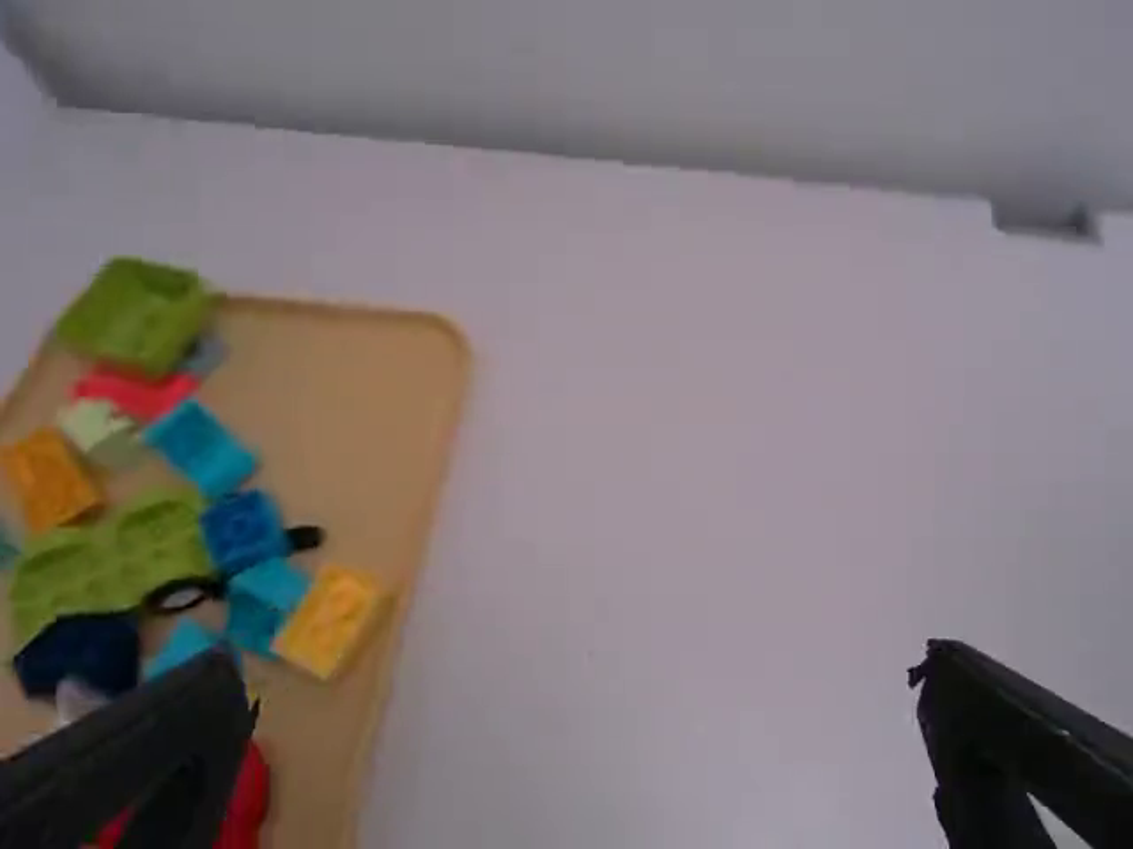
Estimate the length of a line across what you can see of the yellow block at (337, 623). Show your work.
Physical size: about 3.5 cm
Opposite edges: (301, 601), (365, 640)
Size in the image = sqrt((365 - 301)^2 + (640 - 601)^2) = 75 px
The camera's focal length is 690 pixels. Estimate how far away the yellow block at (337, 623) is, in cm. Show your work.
Distance from the camera = focal length * physical size / size in the image = 690 * 3.5 / 75 = 32.2 cm
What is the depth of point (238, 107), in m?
0.551
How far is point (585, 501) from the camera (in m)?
0.373
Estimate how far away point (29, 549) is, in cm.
33.9
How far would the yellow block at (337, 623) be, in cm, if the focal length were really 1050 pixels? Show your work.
Distance from the camera = focal length * physical size / size in the image = 1050 * 3.5 / 75 = 49.0 cm
